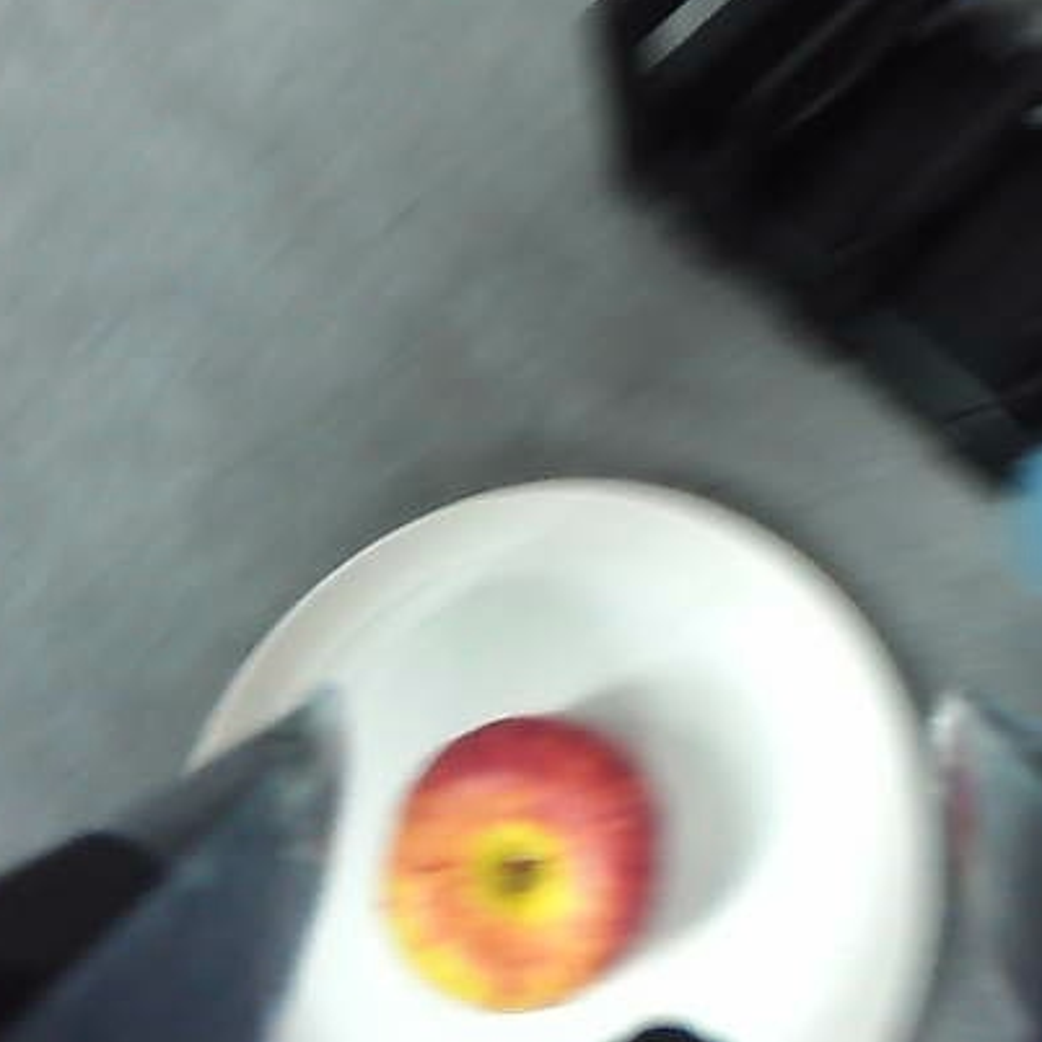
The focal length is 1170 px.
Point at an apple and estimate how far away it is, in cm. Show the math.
Position in the image: (519, 864)
Edge pixels: (483, 1006), (562, 722)
Size in the image = sqrt((562 - 483)^2 + (1006 - 722)^2) = 295 px
Physical size ≈ 6.4 cm
Depth = focal length * physical size / size in the image = 1170 * 6.4 / 295 = 25.4 cm
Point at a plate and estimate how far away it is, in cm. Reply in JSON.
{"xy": [631, 607], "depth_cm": 33.4}
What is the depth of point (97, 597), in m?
0.360
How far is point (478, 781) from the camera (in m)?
0.265
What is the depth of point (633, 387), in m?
0.366
